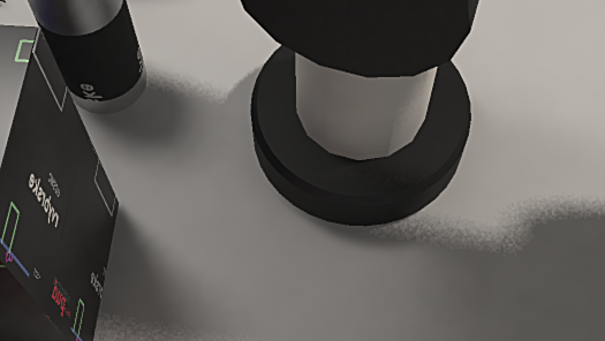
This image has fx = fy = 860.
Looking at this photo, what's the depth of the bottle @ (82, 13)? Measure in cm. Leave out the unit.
45.4
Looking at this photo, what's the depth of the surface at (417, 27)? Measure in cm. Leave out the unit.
33.9
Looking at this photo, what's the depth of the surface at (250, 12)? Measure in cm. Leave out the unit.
36.5
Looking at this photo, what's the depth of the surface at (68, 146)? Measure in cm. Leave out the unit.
40.6
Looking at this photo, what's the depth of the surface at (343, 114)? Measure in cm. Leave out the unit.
44.5
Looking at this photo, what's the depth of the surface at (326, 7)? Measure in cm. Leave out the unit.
34.6
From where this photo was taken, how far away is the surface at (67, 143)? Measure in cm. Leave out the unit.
40.4
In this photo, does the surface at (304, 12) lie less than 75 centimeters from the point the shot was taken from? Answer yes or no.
Yes
